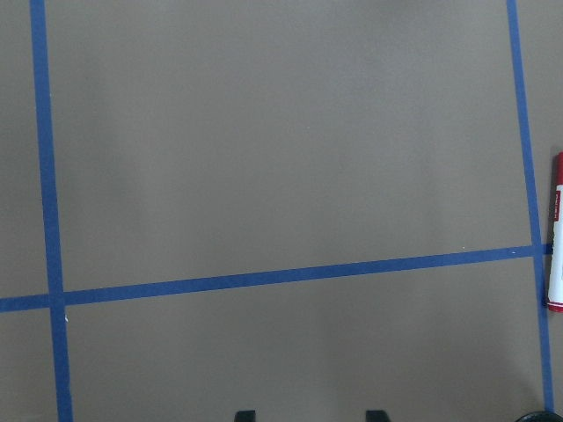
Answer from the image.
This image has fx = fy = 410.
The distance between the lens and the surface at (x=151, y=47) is 31 cm.
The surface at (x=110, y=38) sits 31 cm from the camera.
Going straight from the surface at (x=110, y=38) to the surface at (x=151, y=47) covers 3 cm.
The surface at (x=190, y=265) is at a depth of 32 cm.
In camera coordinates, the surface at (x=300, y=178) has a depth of 33 cm.
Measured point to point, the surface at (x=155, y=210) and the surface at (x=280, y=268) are 11 cm apart.
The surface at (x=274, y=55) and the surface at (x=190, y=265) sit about 18 cm from each other.
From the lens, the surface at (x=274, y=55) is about 33 cm away.
